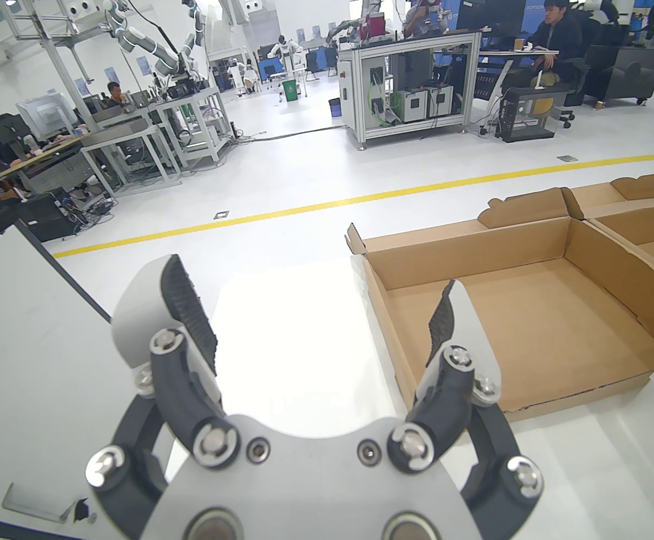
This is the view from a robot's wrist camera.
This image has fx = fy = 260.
(1) How far off is point 176,115 from whoever took this picture? Answer in a sentence.
Solution: It's 3.53 meters away.
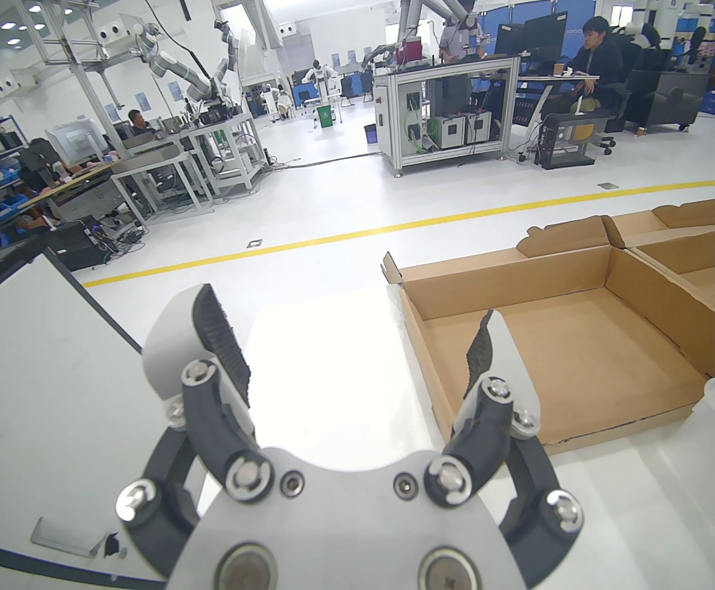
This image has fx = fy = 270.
(2) How far off is point 320,162 from whoever took this picture? Answer in a sentence.
Solution: It's 3.94 meters away.
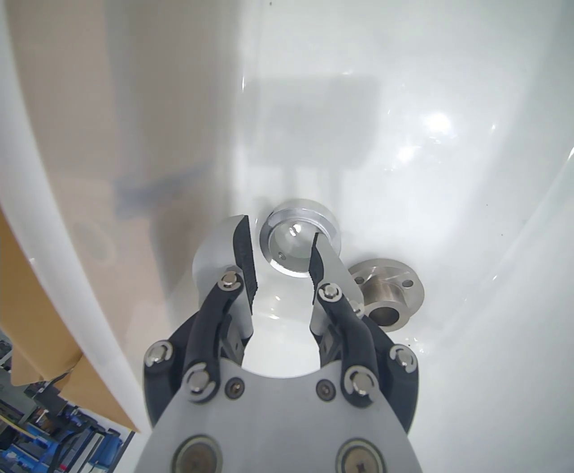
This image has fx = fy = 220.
(3) How far off is point 374,108 from whoever took this picture? Answer in a sentence.
Solution: It's 0.10 meters away.
